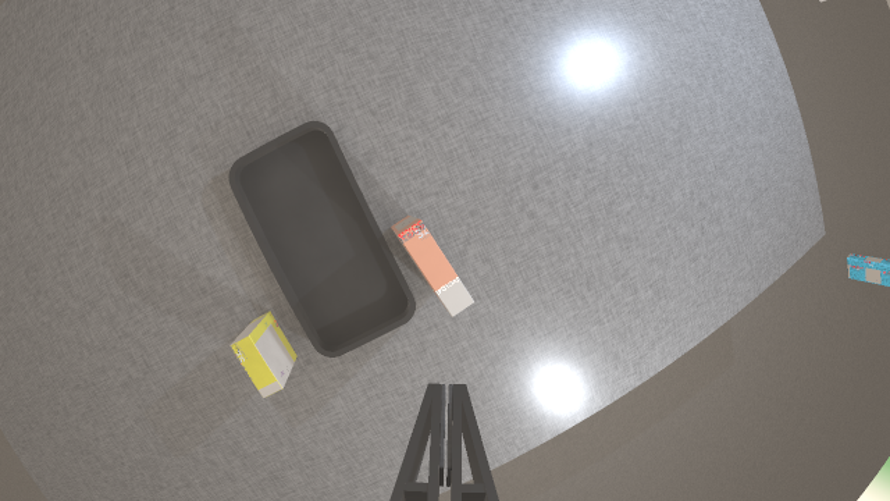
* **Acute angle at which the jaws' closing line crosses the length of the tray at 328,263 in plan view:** 63°
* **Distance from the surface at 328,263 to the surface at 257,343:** 14.0 centimetres
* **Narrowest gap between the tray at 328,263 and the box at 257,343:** 3.5 centimetres
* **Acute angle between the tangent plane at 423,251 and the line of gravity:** 90°
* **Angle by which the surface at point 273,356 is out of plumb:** 0°
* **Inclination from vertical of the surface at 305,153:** 90°
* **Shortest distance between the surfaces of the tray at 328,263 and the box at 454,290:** 1.4 centimetres
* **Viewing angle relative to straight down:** 12°
